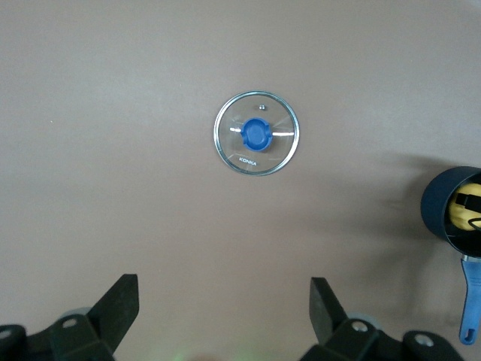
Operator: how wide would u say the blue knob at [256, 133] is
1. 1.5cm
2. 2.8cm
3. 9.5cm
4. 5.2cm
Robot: 4
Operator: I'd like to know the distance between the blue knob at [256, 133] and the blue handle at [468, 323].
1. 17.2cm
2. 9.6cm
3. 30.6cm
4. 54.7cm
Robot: 4
